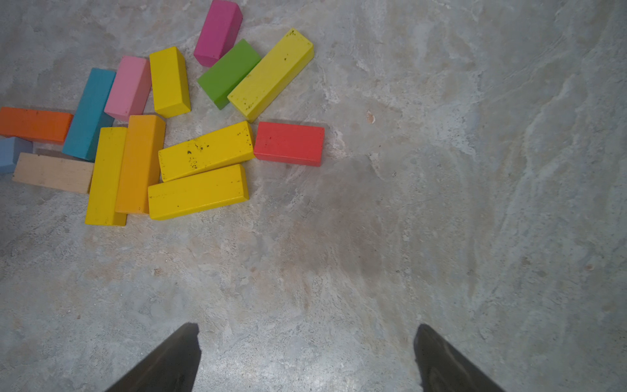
How far away from the viewer does the surface at x=323, y=44 sit? Report lengths in cm. A rough figure will do.
Answer: ~22 centimetres
Which is nearest the camera out of the surface at x=464, y=314 and the surface at x=131, y=114?
Answer: the surface at x=464, y=314
camera to the surface at x=72, y=304 distance pls
Report lengths in cm. A rough figure will do.
Answer: ~21 centimetres
Report the depth value at the surface at x=193, y=243. Report lengths in cm. A rough figure will do.
Answer: ~21 centimetres
Compute the depth of the surface at x=267, y=158 in camera coordinates. Report lengths in cm. A rough figure will do.
Answer: ~20 centimetres
Compute the depth of the surface at x=432, y=138 in camera coordinates. Report lengths in cm. A rough figure will do.
Answer: ~20 centimetres
